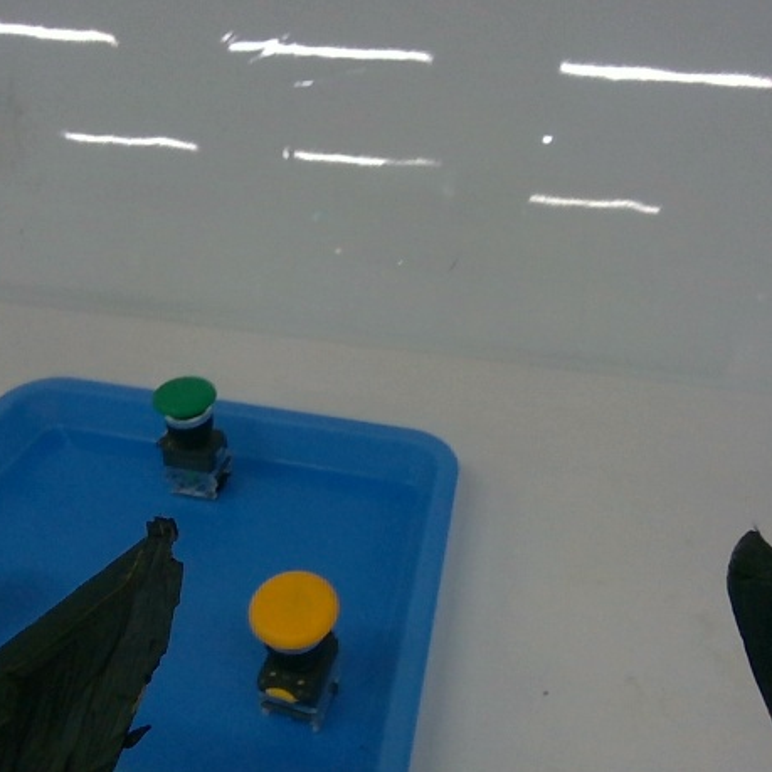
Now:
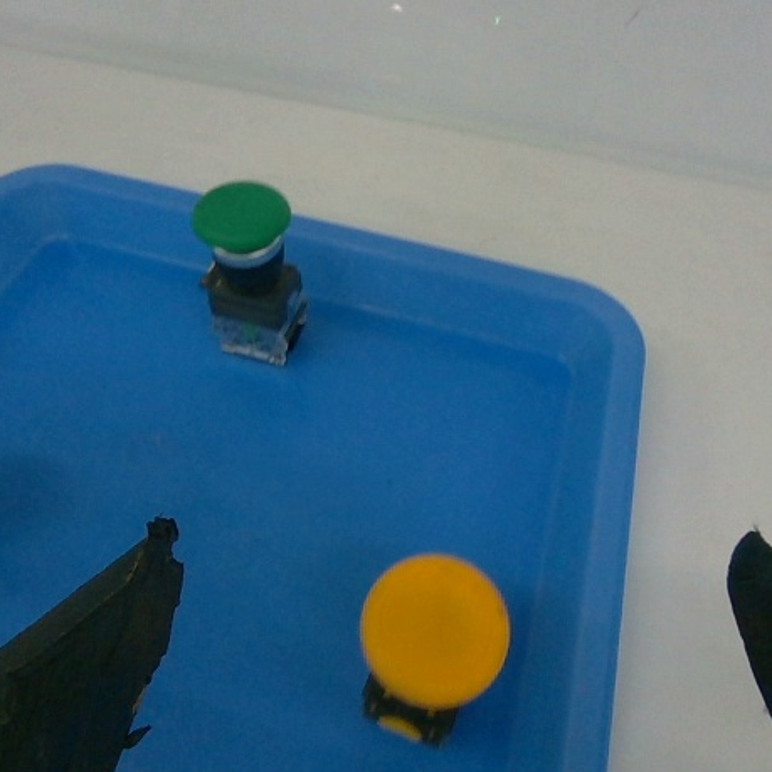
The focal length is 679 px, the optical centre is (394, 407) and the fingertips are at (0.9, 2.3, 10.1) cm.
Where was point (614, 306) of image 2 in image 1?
[439, 443]
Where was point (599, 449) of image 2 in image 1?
[423, 530]
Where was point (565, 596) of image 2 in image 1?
[399, 623]
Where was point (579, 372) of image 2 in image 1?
[419, 490]
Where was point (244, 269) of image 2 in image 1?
[186, 430]
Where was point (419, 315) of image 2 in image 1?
[312, 462]
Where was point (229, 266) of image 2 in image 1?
[176, 428]
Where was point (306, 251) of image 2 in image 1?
[233, 424]
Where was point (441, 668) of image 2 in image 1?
[296, 626]
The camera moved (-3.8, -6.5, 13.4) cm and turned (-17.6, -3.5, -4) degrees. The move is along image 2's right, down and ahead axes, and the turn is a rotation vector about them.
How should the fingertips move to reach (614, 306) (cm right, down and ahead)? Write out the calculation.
Same point in image 1: (439, 443)
Lens distortion: small
Corrected for the turn = (439, 443) rotated by (17.6, 3.5, 4) degrees = (488, 235)
Disparity in x = 488 - 614 = -126 px
Pixels from centre = 488 - 394 = 94 px
Depth = (focal length * move right - pixels from centre * move ahead) / disparity = (679 * (-3.8) - 94 * 13.4) / (-126) = (-2580.2 - 1259.6) / (-126) = -3839.8 / (-126) = 30.5 cm
Right of the camera = (x - centre x) * depth / focal length = (614 - 394) * 30.5 / 679 = 9.9 cm
Down from the camera = (y - centre y) * depth / focal length = (306 - 407) * 30.5 / 679 = -4.5 cm
From the fingertips = (right, down, depth) - fingertips = (9.9, -4.5, 30.5) - (0.9, 2.3, 10.1) = (9.0, -6.8, 20.4) cm
Would the fingertips close on that exact spot? no
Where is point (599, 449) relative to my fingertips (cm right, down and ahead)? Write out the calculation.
Same point in image 1: (423, 530)
Lens distortion: small
Corrected for the turn = (423, 530) rotated by (17.6, 3.5, 4) degrees = (463, 323)
Disparity in x = 463 - 599 = -136 px
Pixels from centre = 463 - 394 = 69 px
Depth = (focal length * move right - pixels from centre * move ahead) / disparity = (679 * (-3.8) - 69 * 13.4) / (-136) = (-2580.2 - 924.6) / (-136) = -3504.8 / (-136) = 25.8 cm
Right of the camera = (x - centre x) * depth / focal length = (599 - 394) * 25.8 / 679 = 7.8 cm
Down from the camera = (y - centre y) * depth / focal length = (449 - 407) * 25.8 / 679 = 1.6 cm
From the fingertips = (right, down, depth) - fingertips = (7.8, 1.6, 25.8) - (0.9, 2.3, 10.1) = (6.9, -0.7, 15.7) cm
Would the fingertips close on that exact spot? no
